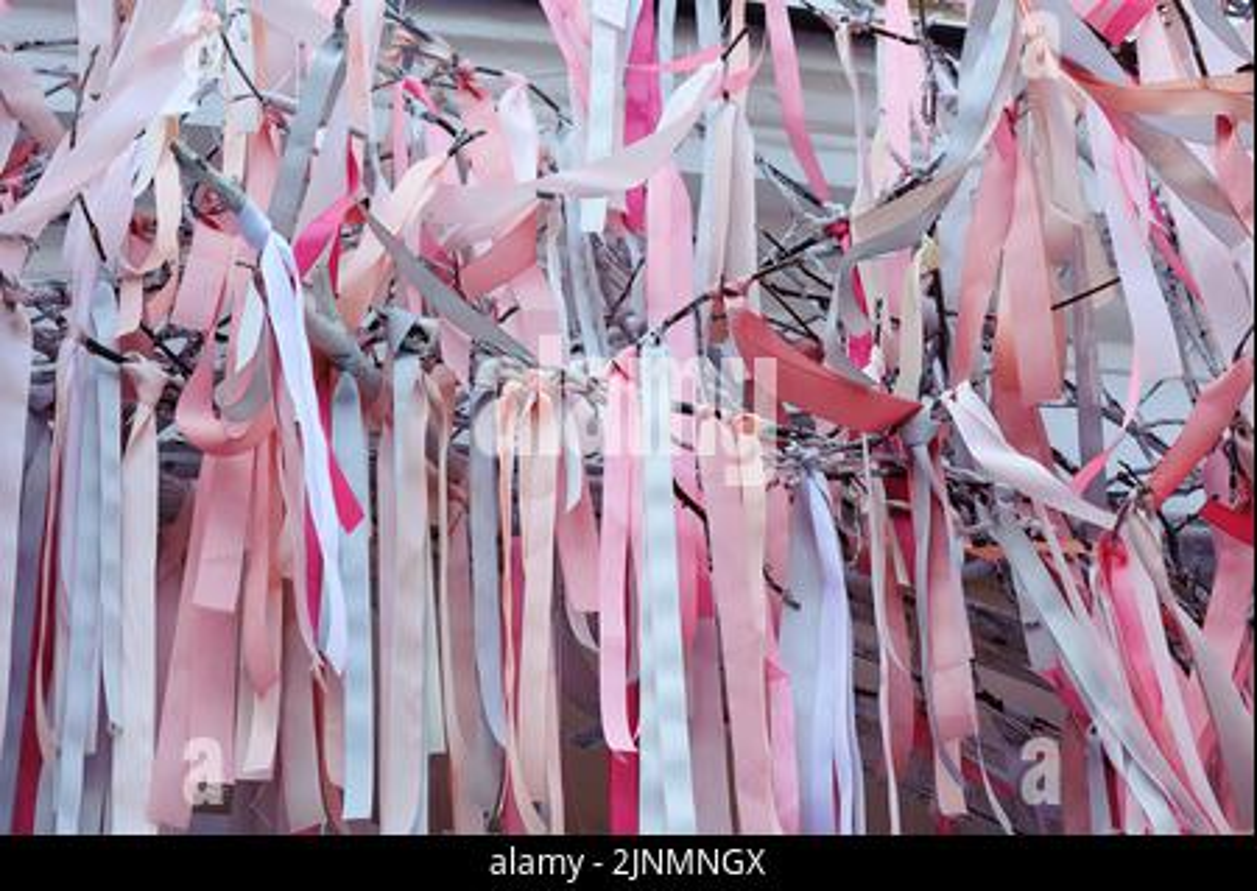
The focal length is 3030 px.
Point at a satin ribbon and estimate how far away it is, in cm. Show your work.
Location: (403, 599)
Edge pixels: (403, 314), (403, 833)
Size in pixels = 833 - 314 = 519 px
Real size ≈ 31.0 cm
Depth = focal length · real size / size in pixels = 3030 · 31.0 / 519 = 181.0 cm
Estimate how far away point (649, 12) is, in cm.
213.0
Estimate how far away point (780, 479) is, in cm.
189.8
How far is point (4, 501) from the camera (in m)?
1.816
